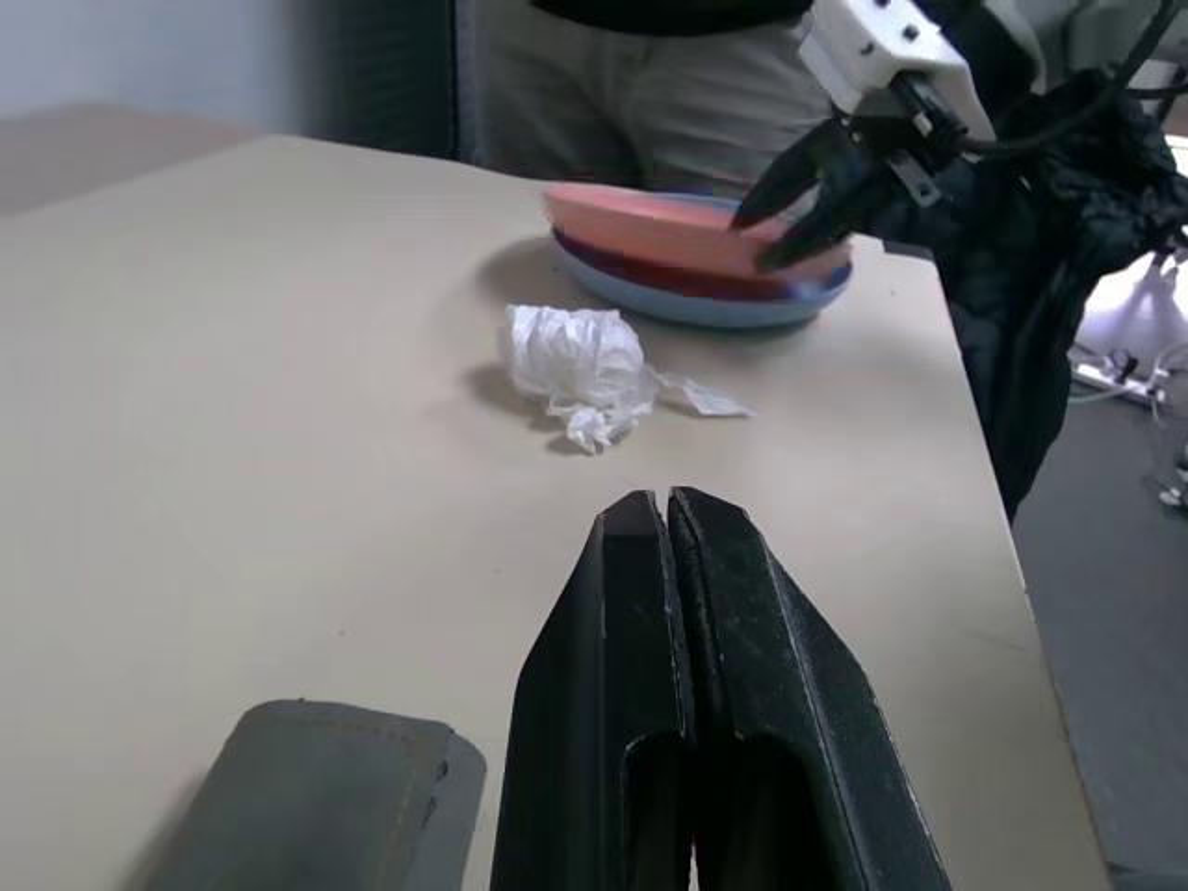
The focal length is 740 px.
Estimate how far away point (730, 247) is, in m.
0.373
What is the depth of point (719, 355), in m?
0.384
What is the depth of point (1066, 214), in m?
0.914
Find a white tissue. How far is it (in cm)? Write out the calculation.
Location: (576, 362)
Endpoints: (571, 441), (640, 348)
Span in the image = √((640 − 571)² + (441 − 348)²) = 116 px
Real span ≈ 5.0 cm
Depth = focal length × real span ÷ span in the image = 740 × 5.0 ÷ 116 = 31.9 cm
